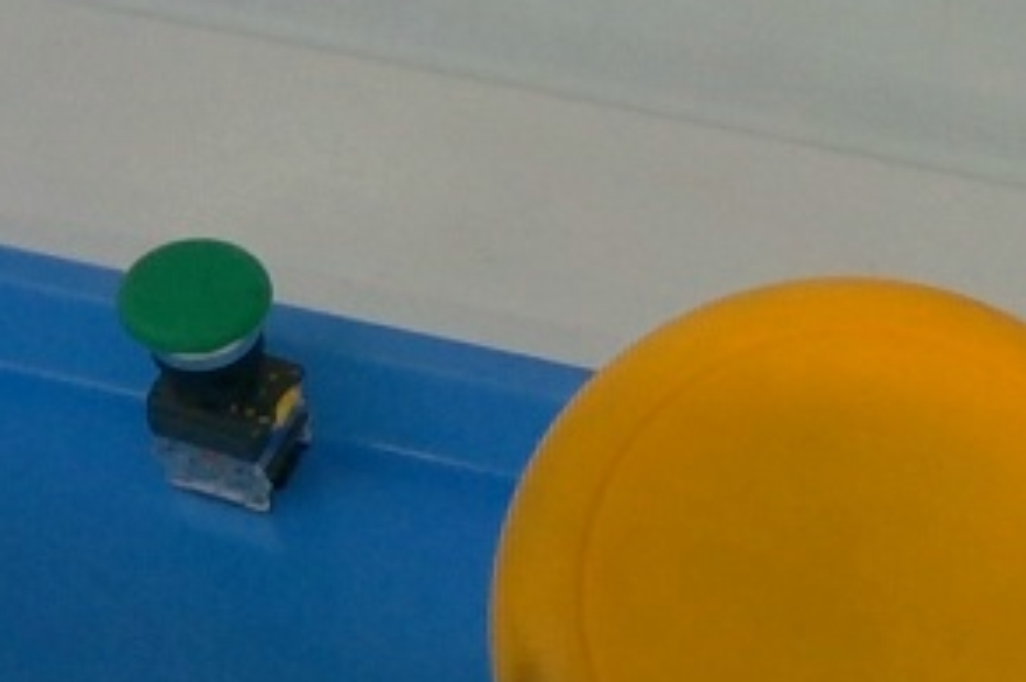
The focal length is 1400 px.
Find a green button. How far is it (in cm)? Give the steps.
Location: (197, 295)
Opposite edges: (120, 297), (271, 297)
Size in pixels = 271 - 120 = 151 px
Actual size ≈ 3.7 cm
Distance from the camera = focal length × actual size / size in pixels = 1400 × 3.7 / 151 = 34.3 cm
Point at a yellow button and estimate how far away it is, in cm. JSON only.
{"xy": [859, 620], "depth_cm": 6.9}
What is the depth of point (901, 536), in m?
0.070
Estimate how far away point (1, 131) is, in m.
0.496
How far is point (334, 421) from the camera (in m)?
0.410
